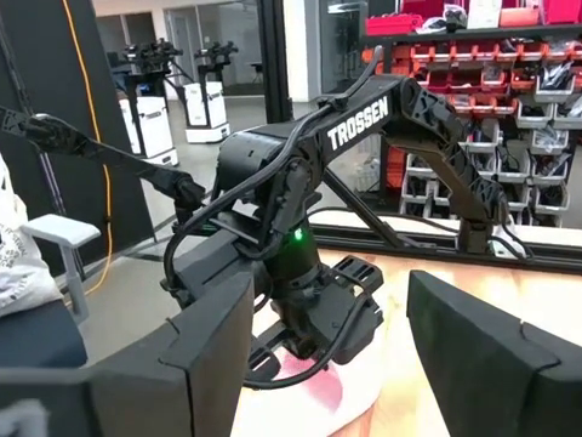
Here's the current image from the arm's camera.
distance from camera to the spot at (x=298, y=171)?
A: 31 cm
B: 83 cm
C: 51 cm
D: 19 cm
A: 31 cm
Tell me how far into the scene the spot at (x=228, y=202) sits, measured from the camera.
A: 19 cm
B: 50 cm
C: 31 cm
D: 83 cm
C: 31 cm
Identify the one closer to the camera: the spot at (x=448, y=234) or the spot at (x=270, y=404).
A: the spot at (x=448, y=234)
B: the spot at (x=270, y=404)
B: the spot at (x=270, y=404)
